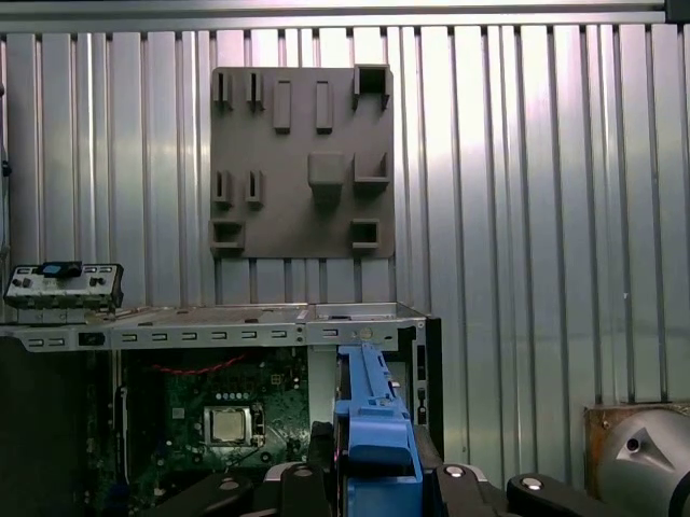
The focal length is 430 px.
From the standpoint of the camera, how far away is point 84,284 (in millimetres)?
349

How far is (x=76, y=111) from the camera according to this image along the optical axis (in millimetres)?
483

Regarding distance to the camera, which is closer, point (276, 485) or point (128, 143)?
point (276, 485)

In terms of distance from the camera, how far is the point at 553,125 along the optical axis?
502mm

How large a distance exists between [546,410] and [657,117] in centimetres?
37.5

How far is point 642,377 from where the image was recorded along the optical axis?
500mm

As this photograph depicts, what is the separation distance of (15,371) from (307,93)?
383 mm

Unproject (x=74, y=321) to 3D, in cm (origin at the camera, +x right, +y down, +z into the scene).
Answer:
(-22.7, 4.8, 35.5)

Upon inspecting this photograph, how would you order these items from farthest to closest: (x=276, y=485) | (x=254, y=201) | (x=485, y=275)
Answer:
1. (x=485, y=275)
2. (x=254, y=201)
3. (x=276, y=485)

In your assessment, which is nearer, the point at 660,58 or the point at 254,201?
the point at 254,201

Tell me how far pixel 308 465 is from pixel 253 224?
1.278 feet

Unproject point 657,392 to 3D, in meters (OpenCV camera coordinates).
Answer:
(0.370, 0.153, 0.500)

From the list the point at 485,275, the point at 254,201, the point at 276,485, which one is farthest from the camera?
the point at 485,275

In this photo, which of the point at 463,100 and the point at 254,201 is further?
the point at 463,100

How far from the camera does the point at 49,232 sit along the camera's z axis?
1.574 ft

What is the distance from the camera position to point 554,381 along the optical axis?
19.55 inches

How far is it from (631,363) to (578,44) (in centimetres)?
38.5

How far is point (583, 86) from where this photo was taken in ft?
1.659

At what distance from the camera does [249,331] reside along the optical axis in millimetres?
313

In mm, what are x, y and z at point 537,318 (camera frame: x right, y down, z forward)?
(225, 64, 497)

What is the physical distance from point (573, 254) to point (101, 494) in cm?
59.3

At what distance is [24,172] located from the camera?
48.1 cm

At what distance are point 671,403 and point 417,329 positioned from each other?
387 mm
